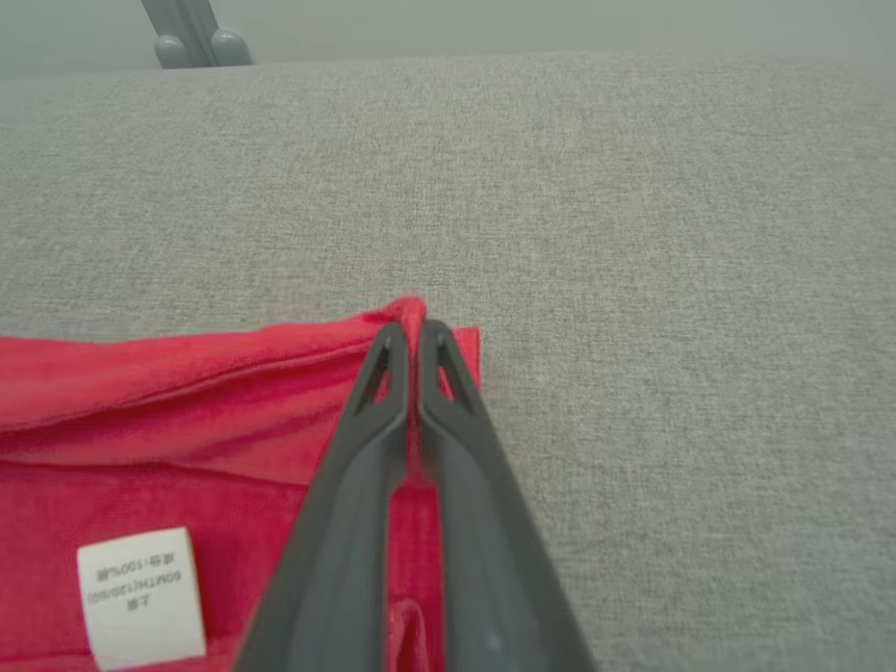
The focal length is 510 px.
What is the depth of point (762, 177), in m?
0.217
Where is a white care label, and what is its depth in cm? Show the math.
Location: (136, 569)
Edges: (83, 609), (198, 590)
Size in the image = sqrt((198 - 83)^2 + (609 - 590)^2) = 117 px
True size ≈ 2.7 cm
Distance = focal length * true size / size in the image = 510 * 2.7 / 117 = 11.8 cm
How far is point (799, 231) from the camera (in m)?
0.199
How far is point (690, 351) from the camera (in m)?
0.172
